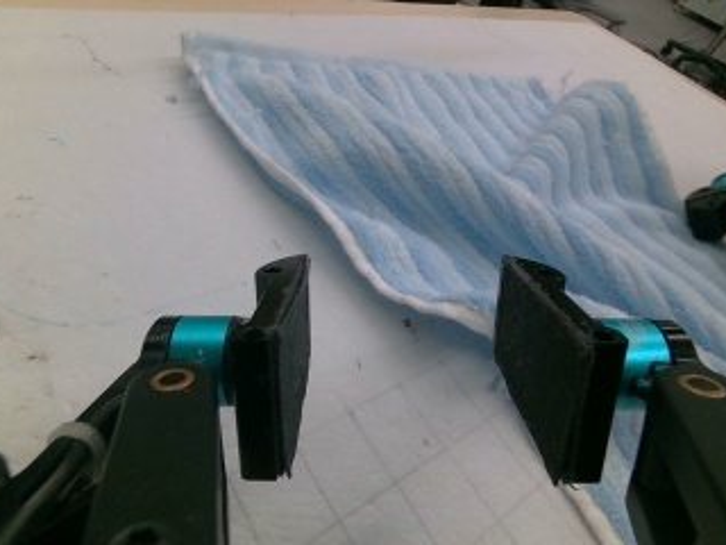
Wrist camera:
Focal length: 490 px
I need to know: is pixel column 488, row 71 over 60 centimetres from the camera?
Nope.

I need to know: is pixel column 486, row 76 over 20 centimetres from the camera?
Yep.

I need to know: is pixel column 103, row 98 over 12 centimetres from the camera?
Yep.

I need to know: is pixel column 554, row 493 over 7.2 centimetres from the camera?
Yep.

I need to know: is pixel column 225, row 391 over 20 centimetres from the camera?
Nope.

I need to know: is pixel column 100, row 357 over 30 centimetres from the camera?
Nope.

